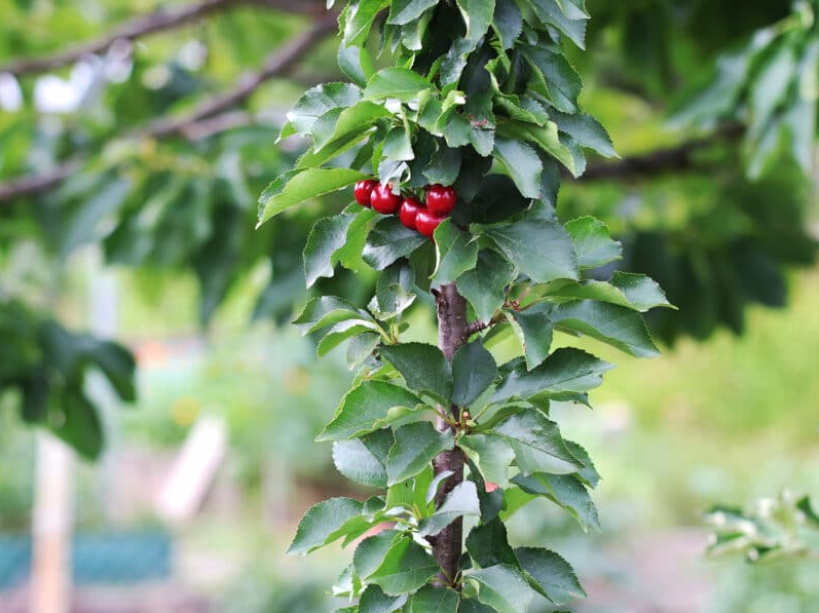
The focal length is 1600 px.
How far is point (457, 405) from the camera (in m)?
1.092
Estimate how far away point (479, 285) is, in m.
1.078
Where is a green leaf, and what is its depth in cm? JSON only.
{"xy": [616, 292], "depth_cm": 108.0}
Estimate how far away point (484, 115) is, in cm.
107.5
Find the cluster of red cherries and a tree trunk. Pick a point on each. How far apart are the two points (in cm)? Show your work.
Cluster of red cherries: at (409, 205), depth ≈ 110.9 cm
Tree trunk: at (451, 463), depth ≈ 111.5 cm
Offset in the image plane ≈ 18.1 cm
Depth offset = 111.5 − 110.9 = 0.6 cm
Straight-line distance = √(offset in the image plane² + depth offset²) = √(18.1² + 0.6²) = 18.1 cm
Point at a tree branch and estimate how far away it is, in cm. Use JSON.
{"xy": [160, 125], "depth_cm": 288.1}
